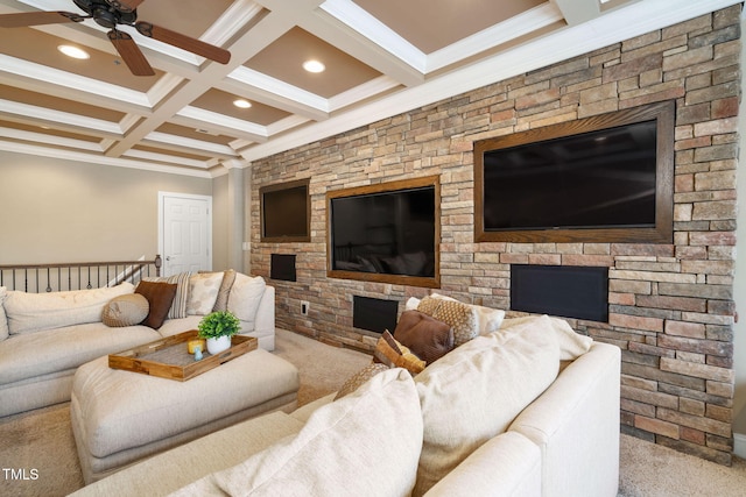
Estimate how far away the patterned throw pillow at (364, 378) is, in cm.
122.0
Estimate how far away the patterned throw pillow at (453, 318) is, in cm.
171.1
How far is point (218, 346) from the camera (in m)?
2.29
